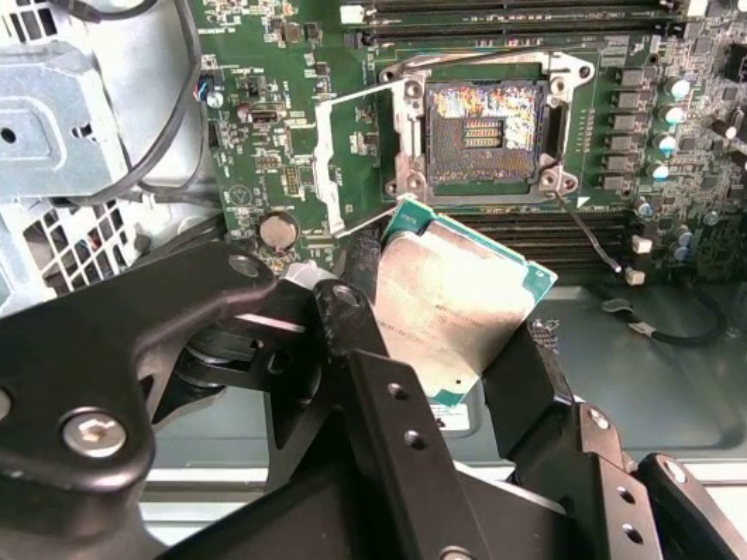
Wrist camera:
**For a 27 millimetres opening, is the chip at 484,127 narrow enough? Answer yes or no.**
no

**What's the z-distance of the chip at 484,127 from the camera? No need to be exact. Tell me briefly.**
280 millimetres, roughly.

